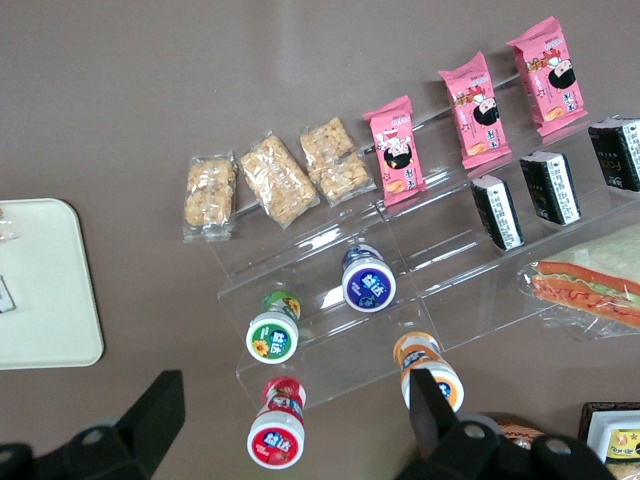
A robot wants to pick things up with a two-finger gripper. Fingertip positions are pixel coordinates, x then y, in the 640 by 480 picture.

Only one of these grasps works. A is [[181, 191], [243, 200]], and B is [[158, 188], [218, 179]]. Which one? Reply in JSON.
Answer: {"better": "A", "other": "finger_hits_object"}

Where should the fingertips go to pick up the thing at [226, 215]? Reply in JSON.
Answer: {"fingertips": [[180, 196], [242, 197]]}

